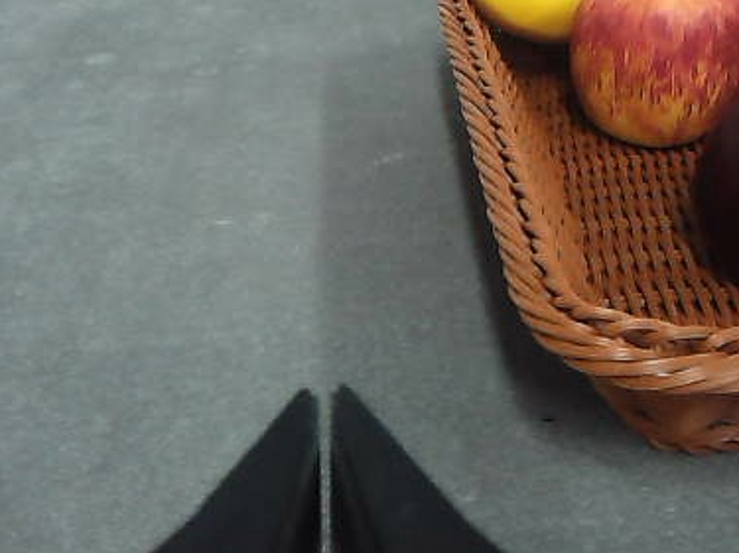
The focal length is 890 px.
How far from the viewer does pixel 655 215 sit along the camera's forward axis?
0.332m

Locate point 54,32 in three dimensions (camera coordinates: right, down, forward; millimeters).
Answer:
(-206, -160, 566)

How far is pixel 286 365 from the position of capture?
0.983ft

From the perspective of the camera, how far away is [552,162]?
36.0 centimetres

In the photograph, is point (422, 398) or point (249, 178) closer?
point (422, 398)

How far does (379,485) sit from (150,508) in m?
0.181

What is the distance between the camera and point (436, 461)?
0.264m

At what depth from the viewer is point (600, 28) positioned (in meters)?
0.341

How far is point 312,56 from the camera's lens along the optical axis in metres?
0.496

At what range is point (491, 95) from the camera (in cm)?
30.5

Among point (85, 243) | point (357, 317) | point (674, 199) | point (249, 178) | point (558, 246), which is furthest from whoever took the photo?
point (249, 178)

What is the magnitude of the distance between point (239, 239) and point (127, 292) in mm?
50

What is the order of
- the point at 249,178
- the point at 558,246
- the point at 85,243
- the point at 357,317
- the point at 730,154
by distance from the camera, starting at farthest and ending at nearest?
1. the point at 249,178
2. the point at 85,243
3. the point at 357,317
4. the point at 730,154
5. the point at 558,246

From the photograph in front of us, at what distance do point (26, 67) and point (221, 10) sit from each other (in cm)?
12.8

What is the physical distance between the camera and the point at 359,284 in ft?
1.085

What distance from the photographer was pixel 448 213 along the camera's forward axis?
1.185ft

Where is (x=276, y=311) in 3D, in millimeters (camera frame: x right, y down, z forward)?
(-33, 13, 322)

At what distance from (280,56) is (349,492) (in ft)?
1.414

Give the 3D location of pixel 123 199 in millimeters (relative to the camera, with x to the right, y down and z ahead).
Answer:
(-109, -34, 390)

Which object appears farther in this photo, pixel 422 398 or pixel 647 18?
pixel 647 18

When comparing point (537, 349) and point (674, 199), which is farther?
point (674, 199)

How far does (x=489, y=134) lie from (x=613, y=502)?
116 mm

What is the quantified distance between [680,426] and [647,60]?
5.96 inches
